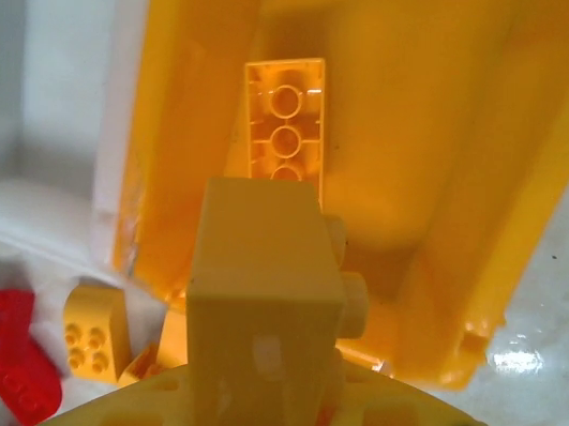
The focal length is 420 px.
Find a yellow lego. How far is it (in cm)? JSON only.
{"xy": [96, 330], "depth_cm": 23.9}
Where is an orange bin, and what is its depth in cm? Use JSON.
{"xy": [453, 64], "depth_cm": 16.9}
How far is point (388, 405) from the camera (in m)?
0.07
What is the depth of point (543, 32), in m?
0.13
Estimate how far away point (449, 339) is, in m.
0.12
